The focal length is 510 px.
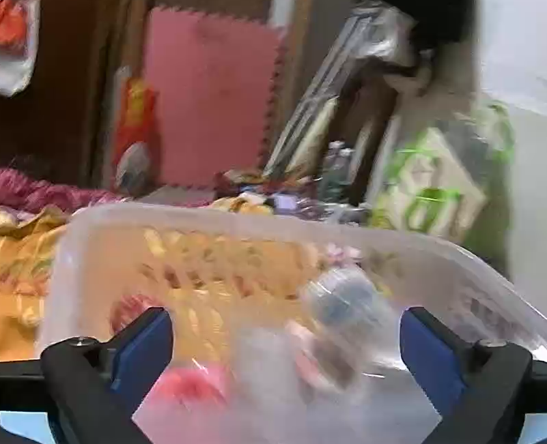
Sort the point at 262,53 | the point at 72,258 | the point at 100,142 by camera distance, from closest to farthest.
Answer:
1. the point at 72,258
2. the point at 100,142
3. the point at 262,53

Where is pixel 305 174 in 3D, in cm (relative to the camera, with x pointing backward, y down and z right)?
(-185.1, -17.3, 11.7)

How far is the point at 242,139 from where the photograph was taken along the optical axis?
9.329 feet

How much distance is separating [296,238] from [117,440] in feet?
0.950

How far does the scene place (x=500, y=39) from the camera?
1.098 metres

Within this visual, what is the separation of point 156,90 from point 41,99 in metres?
0.678

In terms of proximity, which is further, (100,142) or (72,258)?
(100,142)

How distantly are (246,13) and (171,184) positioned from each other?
1052 millimetres

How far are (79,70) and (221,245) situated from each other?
6.822 feet

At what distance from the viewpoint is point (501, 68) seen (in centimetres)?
109.0

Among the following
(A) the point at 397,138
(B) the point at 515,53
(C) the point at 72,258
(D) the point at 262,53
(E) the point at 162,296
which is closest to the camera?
(C) the point at 72,258

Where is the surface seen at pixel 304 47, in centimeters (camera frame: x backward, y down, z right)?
(-273.5, -97.5, 17.3)

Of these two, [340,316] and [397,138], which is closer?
[340,316]

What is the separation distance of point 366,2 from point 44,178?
5.268ft

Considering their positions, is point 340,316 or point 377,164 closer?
point 340,316

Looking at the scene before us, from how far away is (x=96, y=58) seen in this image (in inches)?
86.04

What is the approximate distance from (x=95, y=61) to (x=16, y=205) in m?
1.318

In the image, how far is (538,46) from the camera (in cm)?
96.3

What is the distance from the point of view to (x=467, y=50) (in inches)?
48.58

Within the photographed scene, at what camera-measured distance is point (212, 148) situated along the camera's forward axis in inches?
110.83

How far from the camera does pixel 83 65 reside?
6.910ft

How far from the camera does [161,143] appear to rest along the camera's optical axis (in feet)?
8.939

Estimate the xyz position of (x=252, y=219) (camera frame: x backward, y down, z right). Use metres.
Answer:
(-0.339, -0.001, -0.014)
